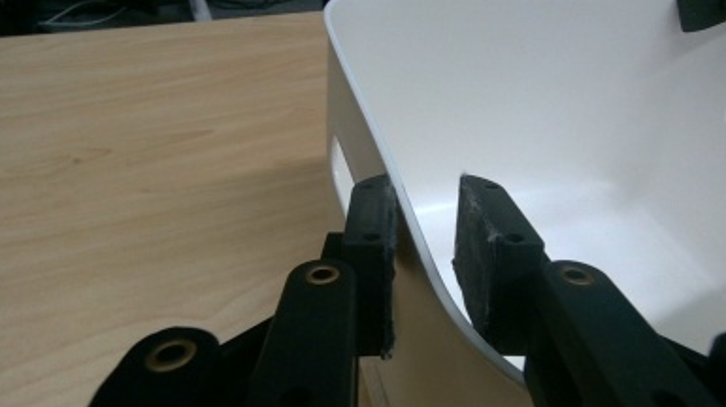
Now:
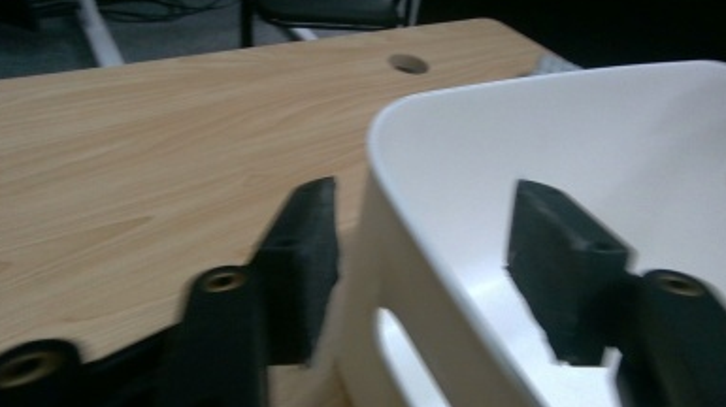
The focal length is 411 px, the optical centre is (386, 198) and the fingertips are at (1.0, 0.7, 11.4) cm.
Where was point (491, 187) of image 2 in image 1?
[468, 102]
